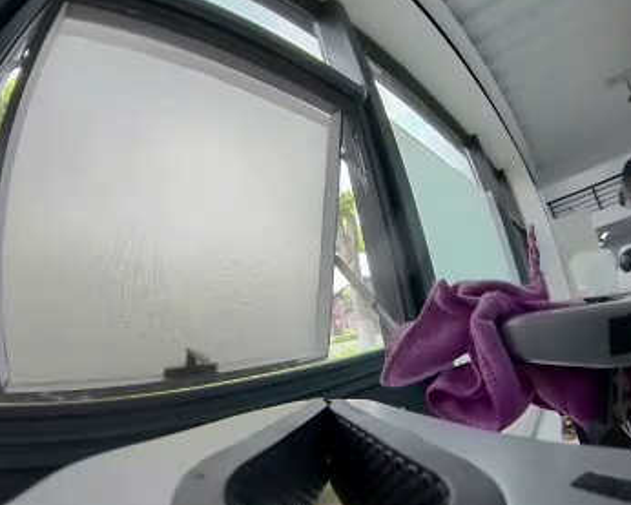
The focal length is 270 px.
camera to pixel 467,250 longer than camera to pixel 405,199? Yes or no? Answer: Yes.
Where in the image can you see the cloth? (Use "n/a" if it's out of view.) Answer: 465,347
